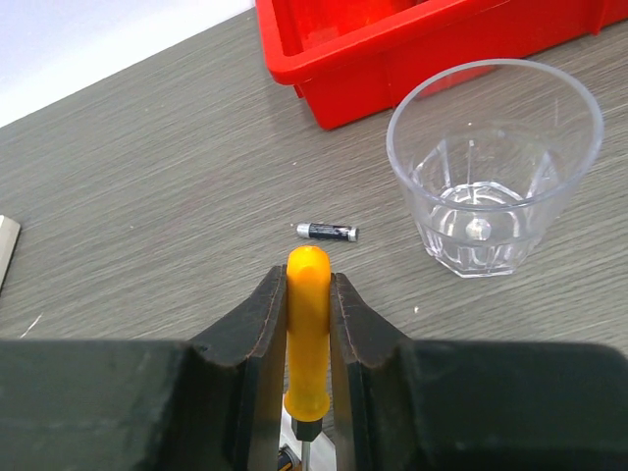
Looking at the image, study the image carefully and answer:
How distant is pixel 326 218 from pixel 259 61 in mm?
215

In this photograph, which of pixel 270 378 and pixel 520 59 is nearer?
pixel 270 378

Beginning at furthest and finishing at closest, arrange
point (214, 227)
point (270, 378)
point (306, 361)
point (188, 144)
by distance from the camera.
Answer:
point (188, 144) → point (214, 227) → point (306, 361) → point (270, 378)

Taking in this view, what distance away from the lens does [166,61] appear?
0.455 meters

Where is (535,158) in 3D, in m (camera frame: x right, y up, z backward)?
(0.115, 0.040, -0.199)

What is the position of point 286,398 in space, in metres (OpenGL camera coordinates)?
(-0.012, -0.066, -0.154)

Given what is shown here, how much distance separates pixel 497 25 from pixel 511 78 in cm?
9.8

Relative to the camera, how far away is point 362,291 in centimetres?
23.7

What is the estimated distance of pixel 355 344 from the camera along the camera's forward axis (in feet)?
0.258

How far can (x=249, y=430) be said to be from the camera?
0.201ft

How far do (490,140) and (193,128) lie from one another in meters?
0.274

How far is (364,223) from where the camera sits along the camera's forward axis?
0.854 ft

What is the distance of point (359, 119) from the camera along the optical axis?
30.8 cm

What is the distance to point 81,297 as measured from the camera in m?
0.311

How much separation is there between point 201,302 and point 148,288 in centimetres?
5.2

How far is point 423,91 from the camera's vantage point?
0.598ft

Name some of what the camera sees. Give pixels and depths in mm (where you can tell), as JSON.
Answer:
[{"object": "clear plastic cup", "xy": [491, 167]}, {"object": "orange-handled screwdriver", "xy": [308, 334], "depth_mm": 138}]

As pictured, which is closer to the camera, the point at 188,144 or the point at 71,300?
the point at 71,300
